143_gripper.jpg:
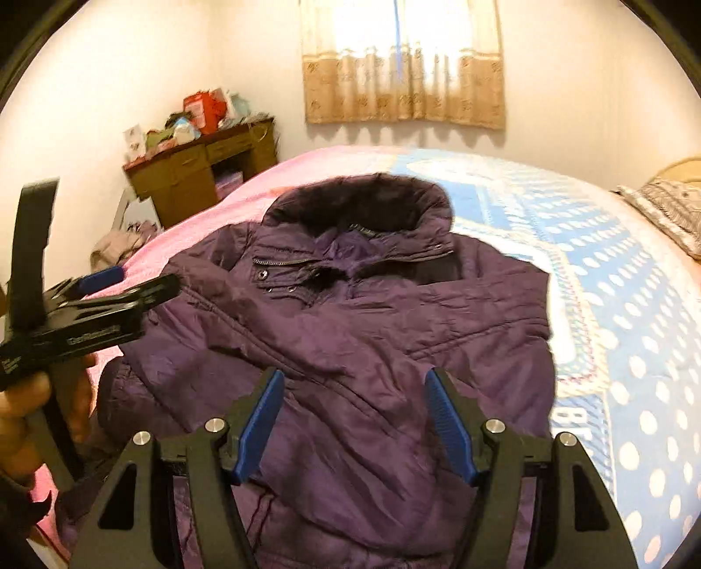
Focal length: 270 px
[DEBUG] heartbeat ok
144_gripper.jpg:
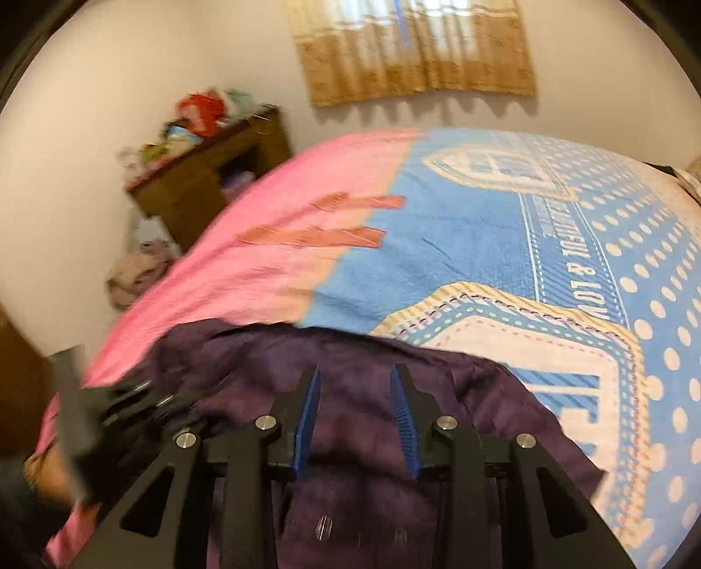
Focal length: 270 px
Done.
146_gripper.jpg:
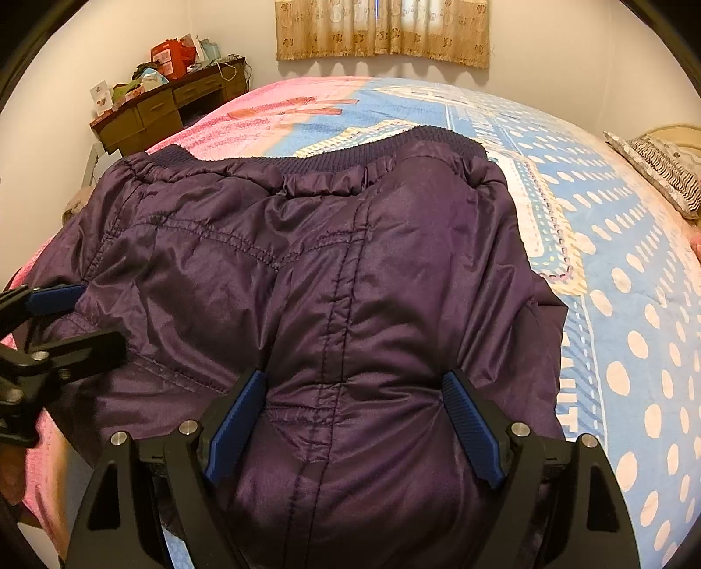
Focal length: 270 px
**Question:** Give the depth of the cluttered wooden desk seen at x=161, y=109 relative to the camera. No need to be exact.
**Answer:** roughly 92 cm

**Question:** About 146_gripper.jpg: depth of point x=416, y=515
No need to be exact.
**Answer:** roughly 7 cm

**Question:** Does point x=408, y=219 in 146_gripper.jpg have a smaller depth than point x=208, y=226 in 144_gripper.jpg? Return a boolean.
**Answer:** true

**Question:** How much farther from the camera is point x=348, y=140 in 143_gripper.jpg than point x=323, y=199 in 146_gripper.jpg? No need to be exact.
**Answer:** 159 cm

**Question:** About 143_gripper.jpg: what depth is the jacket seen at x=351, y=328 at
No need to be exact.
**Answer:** roughly 21 cm

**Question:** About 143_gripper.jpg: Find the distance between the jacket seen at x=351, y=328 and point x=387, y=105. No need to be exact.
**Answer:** roughly 181 cm

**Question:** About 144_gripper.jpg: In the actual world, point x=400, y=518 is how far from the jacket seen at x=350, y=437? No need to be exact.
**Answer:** roughly 7 cm

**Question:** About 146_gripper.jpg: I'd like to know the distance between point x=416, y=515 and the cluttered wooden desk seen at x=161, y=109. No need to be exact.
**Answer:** roughly 178 cm

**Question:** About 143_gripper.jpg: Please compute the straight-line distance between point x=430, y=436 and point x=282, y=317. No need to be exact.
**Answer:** roughly 14 cm

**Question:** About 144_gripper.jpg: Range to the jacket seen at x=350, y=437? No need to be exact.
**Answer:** roughly 16 cm

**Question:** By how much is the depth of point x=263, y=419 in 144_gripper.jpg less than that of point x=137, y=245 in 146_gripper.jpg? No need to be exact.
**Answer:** 6 cm

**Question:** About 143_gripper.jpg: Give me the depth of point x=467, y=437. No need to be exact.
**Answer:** roughly 7 cm

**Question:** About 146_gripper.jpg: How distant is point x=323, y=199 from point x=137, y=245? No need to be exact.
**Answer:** roughly 13 cm

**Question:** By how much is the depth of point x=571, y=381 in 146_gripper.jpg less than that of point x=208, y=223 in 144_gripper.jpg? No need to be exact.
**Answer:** 119 cm

